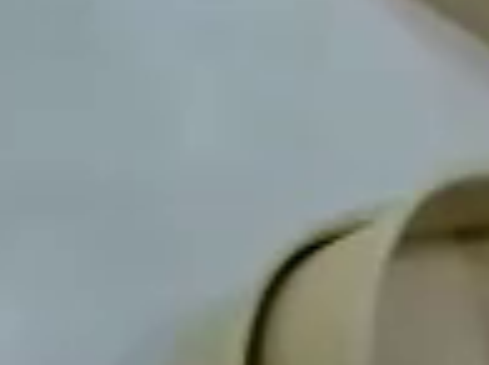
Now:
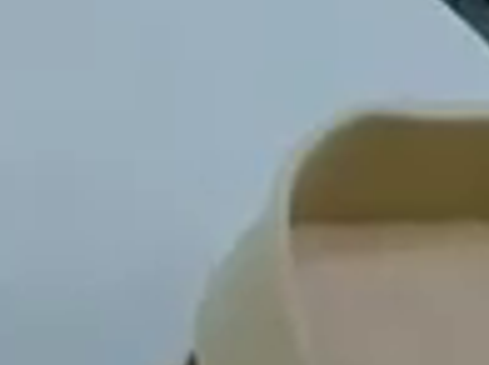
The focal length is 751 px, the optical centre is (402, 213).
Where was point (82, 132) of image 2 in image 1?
out of view
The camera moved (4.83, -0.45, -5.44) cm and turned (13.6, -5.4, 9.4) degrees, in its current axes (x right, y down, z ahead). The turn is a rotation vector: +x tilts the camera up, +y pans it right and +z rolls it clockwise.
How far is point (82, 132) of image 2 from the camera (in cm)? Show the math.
Same point in image 1: out of view, so can't triangulate
Estimated depth ≈ 27.6 cm
